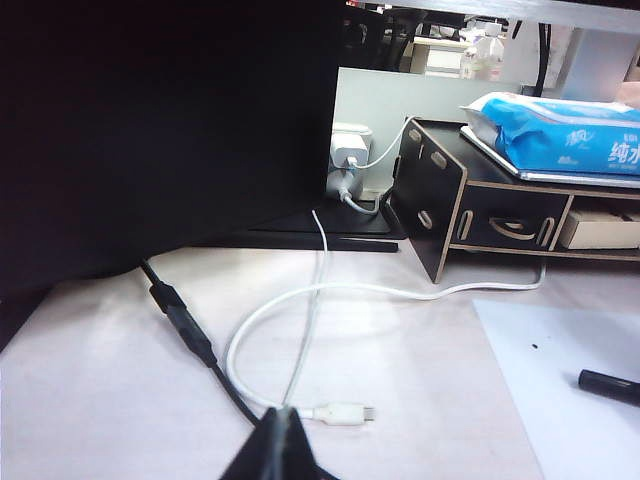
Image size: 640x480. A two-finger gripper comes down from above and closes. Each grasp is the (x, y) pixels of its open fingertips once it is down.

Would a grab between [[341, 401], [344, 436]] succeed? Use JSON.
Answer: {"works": true}

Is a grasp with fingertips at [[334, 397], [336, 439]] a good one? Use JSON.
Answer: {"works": true}

